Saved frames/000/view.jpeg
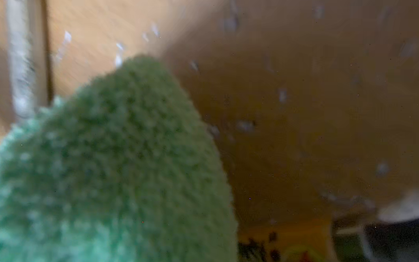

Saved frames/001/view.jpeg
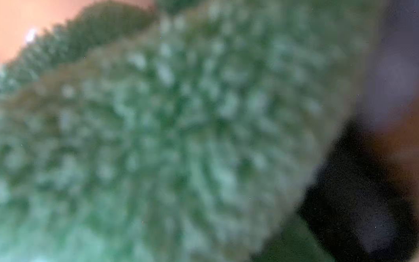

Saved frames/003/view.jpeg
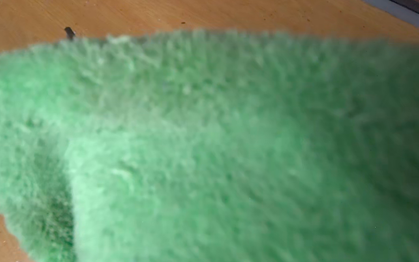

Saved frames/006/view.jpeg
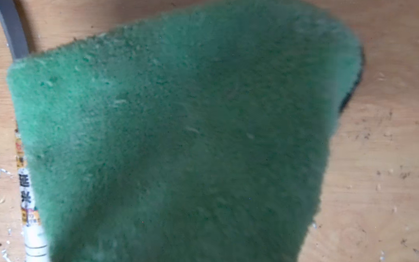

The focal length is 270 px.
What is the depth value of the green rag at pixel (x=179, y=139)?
10 cm
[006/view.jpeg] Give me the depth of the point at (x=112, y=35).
10 cm
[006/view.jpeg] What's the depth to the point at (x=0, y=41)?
16 cm
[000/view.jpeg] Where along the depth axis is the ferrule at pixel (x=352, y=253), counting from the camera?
8 cm
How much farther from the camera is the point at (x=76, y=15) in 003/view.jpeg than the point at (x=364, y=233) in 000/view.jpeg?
36 cm
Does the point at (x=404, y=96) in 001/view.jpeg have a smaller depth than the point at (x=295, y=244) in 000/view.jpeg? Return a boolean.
true
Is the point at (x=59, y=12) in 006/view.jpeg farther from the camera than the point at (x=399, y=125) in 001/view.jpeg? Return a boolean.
true
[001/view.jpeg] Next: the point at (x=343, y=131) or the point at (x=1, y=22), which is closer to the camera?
the point at (x=343, y=131)
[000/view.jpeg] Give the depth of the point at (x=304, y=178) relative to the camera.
10 cm
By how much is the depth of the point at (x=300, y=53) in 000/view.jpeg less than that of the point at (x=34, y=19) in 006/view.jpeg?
7 cm
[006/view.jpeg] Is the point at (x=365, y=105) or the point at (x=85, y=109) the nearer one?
the point at (x=85, y=109)
